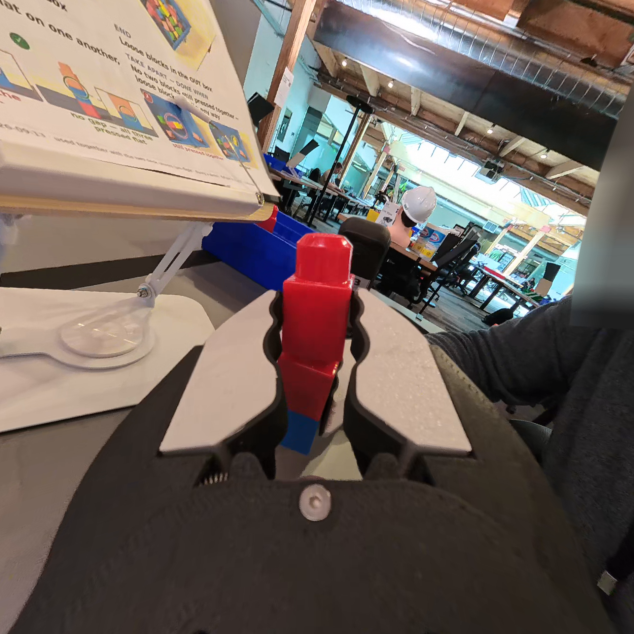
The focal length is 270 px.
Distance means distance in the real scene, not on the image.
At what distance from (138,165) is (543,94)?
472.5cm

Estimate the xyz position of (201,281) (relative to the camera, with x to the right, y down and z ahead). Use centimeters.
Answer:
(-18.8, -5.8, 43.3)

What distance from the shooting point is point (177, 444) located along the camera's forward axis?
62 mm

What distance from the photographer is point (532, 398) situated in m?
0.41

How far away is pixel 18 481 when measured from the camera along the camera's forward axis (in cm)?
16.0

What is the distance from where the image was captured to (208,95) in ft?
0.81

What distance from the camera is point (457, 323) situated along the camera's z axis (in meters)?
3.93

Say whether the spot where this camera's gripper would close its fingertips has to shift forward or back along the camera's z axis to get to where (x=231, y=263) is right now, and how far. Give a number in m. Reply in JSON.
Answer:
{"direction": "forward", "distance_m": 0.375}

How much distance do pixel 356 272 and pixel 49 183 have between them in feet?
0.68

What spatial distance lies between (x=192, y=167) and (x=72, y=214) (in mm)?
89

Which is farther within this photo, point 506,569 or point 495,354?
point 495,354

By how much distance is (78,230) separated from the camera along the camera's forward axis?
402mm

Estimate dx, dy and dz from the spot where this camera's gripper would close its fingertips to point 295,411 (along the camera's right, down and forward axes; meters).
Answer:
(-0.012, 0.064, 0.009)

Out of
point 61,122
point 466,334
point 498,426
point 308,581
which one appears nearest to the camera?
point 308,581

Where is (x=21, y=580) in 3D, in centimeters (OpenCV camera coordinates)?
(-14.7, 13.1, 13.2)

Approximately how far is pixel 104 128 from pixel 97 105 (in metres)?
0.02

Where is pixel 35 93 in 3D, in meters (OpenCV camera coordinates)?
(-0.134, -0.106, 0.127)

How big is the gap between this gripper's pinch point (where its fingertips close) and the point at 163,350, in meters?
0.22

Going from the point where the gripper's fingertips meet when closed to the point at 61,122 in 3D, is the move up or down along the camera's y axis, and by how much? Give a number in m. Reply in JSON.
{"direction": "up", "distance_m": 0.084}

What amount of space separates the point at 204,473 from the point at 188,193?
183 millimetres

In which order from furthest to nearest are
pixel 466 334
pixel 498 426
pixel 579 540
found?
pixel 466 334, pixel 579 540, pixel 498 426

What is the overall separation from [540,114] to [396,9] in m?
2.06

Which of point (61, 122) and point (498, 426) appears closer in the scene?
point (498, 426)

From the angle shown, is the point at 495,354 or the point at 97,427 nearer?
the point at 97,427

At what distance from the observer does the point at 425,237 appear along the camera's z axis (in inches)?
72.61

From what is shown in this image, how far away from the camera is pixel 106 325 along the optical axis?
26.6 cm

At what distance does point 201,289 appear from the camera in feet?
1.36
